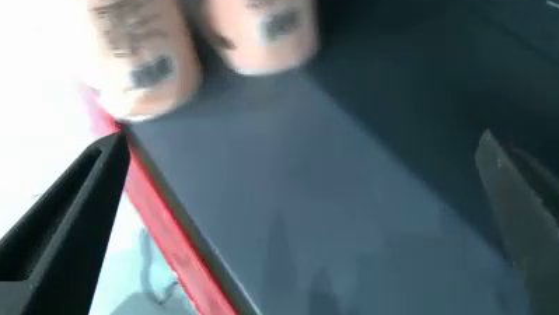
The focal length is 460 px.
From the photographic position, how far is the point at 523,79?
0.332 m

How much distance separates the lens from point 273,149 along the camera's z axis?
0.320 meters

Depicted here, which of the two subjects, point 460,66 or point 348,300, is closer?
point 348,300

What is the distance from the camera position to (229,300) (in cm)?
26.6

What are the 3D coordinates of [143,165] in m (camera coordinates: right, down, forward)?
(-0.098, 0.007, 0.329)

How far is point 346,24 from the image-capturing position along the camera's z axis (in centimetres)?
37.9

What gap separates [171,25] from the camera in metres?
0.304

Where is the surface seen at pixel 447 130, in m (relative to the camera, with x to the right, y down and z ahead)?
(0.111, -0.017, 0.315)

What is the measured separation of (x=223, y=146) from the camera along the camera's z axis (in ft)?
1.069

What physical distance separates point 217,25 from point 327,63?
0.089 meters

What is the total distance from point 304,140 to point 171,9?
123 millimetres

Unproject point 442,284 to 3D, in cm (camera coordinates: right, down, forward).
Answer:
(9.0, 7.1, 26.0)

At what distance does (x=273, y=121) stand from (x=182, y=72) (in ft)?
0.246

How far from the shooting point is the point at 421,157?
0.306 metres

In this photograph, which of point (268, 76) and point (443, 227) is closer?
point (443, 227)

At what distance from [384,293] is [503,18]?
0.739ft

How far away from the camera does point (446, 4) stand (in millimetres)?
378

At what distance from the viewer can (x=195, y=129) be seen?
337 mm

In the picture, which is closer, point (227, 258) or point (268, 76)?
point (227, 258)

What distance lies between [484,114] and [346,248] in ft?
0.450

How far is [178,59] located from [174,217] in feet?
0.365
